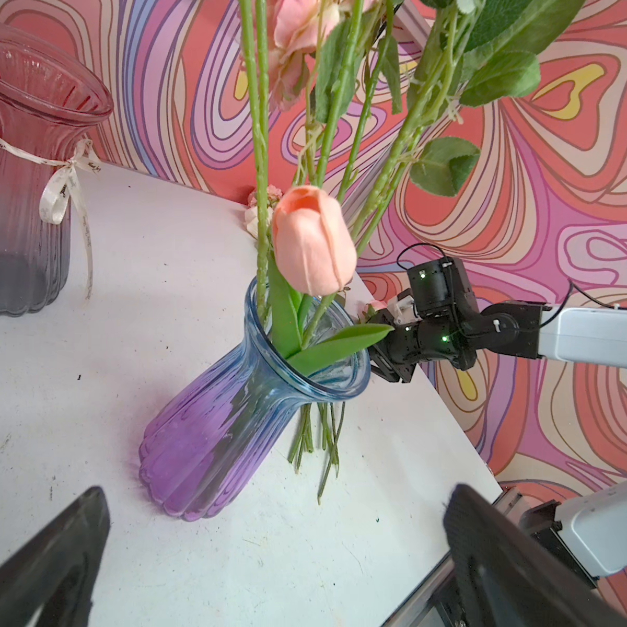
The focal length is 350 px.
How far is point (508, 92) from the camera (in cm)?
19.9
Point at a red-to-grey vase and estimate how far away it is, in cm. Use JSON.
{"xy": [17, 179], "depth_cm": 26.9}
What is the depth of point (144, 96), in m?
0.60
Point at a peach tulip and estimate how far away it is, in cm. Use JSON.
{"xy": [312, 239], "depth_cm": 12.9}
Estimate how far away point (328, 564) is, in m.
0.38
